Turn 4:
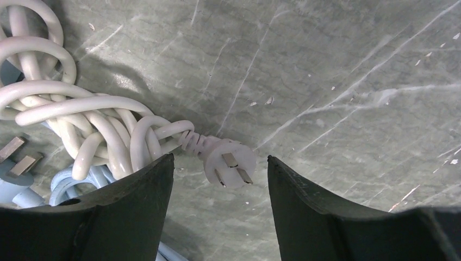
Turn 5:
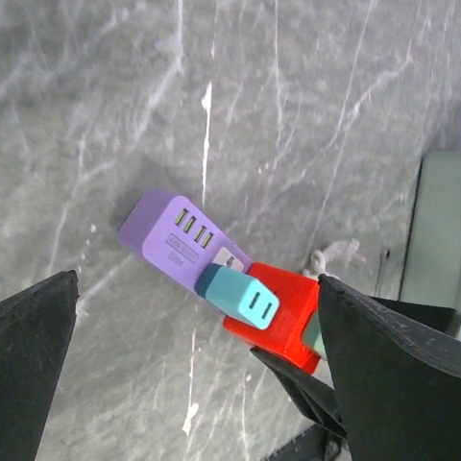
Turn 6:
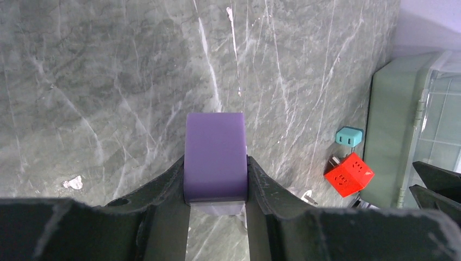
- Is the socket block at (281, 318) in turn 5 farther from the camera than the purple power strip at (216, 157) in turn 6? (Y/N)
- Y
